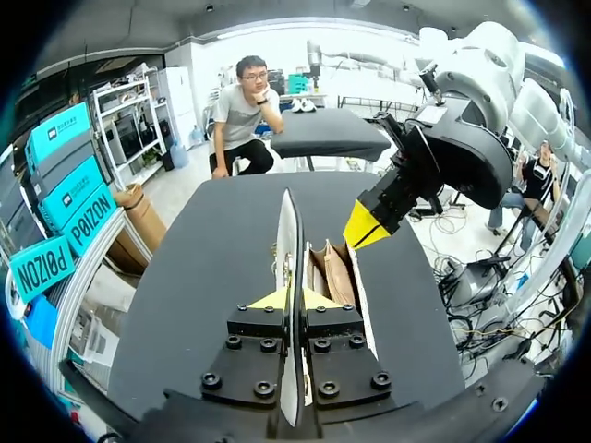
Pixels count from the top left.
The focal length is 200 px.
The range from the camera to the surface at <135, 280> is 1084 mm.
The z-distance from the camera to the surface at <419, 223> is 1591 mm.
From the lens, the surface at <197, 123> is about 3964 mm away.
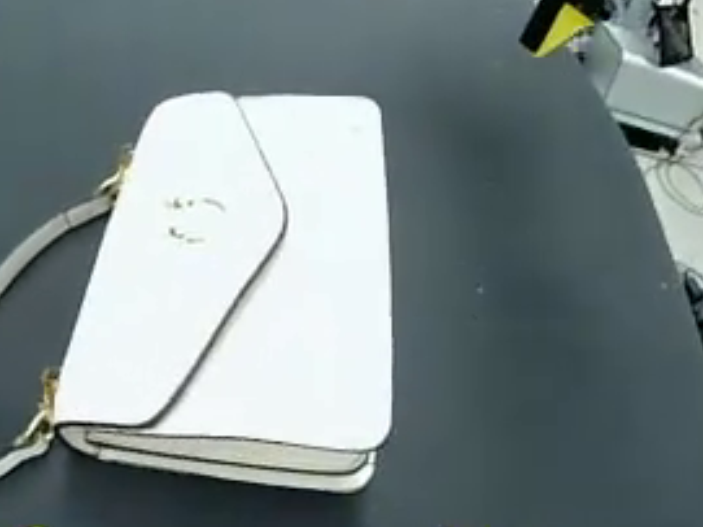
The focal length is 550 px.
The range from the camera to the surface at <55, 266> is 279 mm.
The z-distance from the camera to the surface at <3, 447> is 213 mm.
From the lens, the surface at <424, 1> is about 514 mm away.
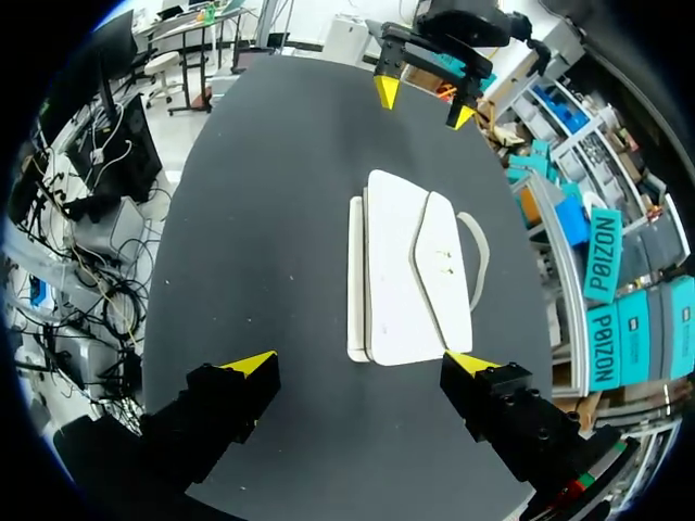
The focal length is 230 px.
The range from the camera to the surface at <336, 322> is 232 mm.
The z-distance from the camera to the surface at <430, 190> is 356 mm.
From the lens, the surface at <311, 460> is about 171 mm away.
